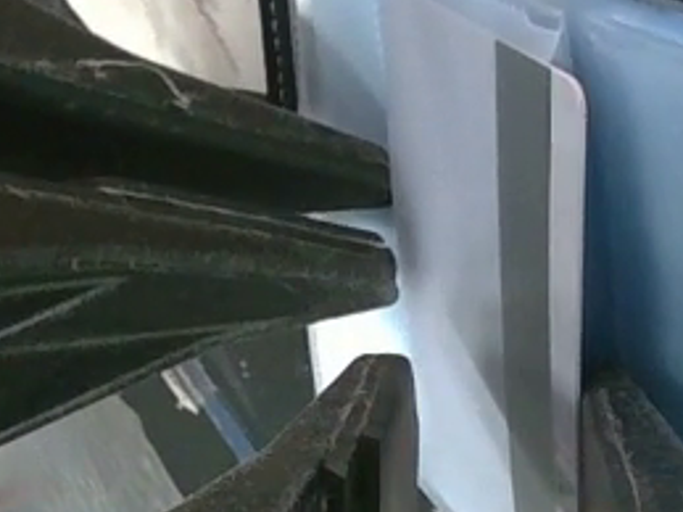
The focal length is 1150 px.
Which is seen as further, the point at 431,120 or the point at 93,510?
the point at 93,510

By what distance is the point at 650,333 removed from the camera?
131 millimetres

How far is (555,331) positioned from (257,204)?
0.174ft

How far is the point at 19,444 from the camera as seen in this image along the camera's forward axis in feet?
1.925

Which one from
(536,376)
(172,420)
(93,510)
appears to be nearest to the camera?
(536,376)

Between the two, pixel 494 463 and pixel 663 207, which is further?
pixel 494 463

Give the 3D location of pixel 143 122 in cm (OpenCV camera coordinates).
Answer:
(-2.5, -1.7, 15.5)

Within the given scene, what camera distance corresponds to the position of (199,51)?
0.779ft

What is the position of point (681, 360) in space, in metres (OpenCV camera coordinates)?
(0.039, 0.012, 0.127)

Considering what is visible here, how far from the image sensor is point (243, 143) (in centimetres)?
15.9

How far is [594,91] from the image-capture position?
0.411 ft

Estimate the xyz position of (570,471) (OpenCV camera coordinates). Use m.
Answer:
(0.030, 0.028, 0.146)

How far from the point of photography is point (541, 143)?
0.130 meters

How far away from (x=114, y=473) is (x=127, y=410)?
5.7cm

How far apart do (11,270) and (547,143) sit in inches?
2.56

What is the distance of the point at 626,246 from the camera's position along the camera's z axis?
5.12 inches

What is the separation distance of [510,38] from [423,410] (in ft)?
0.236

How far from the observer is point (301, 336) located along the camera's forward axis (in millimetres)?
245

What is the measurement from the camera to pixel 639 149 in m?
0.122

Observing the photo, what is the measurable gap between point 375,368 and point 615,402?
0.032m

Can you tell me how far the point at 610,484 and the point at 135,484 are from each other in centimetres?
32.2

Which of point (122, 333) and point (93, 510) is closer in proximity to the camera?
point (122, 333)

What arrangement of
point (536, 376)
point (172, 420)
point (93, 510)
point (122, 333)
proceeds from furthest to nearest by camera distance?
point (93, 510)
point (172, 420)
point (122, 333)
point (536, 376)
